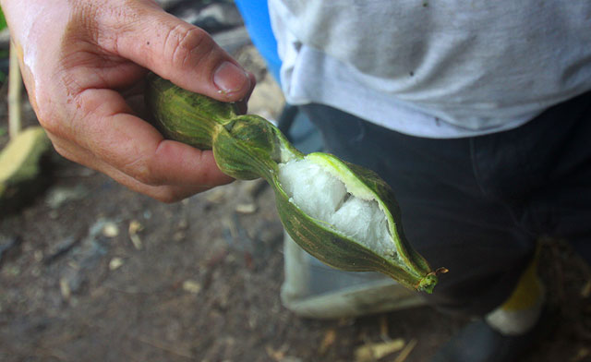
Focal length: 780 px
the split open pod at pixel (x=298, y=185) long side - 140 mm
